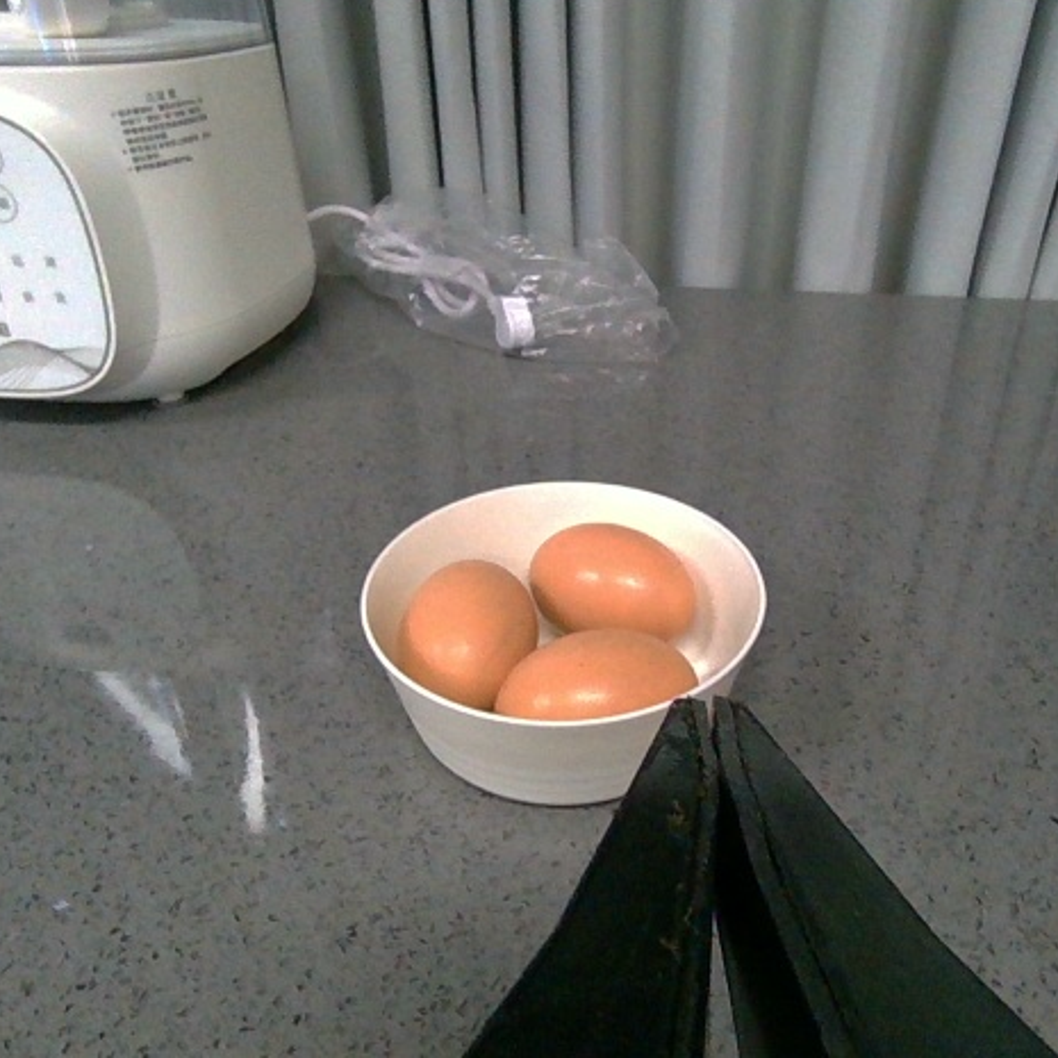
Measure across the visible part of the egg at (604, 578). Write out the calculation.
Physical size: about 5.4 cm
Edge pixels: (530, 573), (693, 585)
Size in the image = sqrt((693 - 530)^2 + (585 - 573)^2) = 163 px
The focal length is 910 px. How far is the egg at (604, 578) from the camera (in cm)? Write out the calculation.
Distance from the camera = focal length * physical size / size in the image = 910 * 5.4 / 163 = 30.1 cm
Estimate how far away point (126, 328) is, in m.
0.424
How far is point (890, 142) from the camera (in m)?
0.624
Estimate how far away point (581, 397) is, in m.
0.506
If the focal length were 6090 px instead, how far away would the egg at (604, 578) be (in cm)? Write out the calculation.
Distance from the camera = focal length * physical size / size in the image = 6090 * 5.4 / 163 = 201.8 cm
